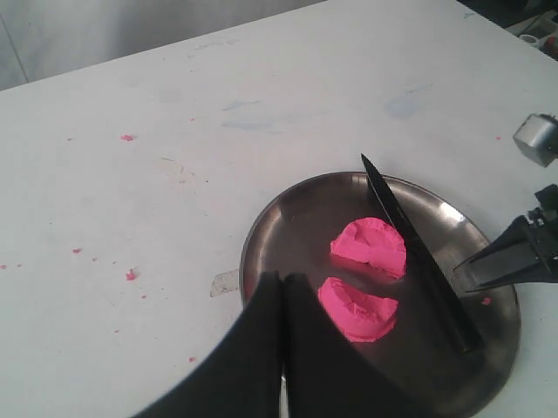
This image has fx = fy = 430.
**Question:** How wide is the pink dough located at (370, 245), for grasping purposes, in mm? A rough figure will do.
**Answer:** 65 mm.

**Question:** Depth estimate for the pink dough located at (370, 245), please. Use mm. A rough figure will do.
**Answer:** 426 mm.

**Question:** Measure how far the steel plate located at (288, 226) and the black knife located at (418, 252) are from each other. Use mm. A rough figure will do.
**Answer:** 134 mm.

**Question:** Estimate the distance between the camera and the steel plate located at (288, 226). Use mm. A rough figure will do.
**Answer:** 460 mm.

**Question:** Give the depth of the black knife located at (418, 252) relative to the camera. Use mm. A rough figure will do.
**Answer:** 419 mm.

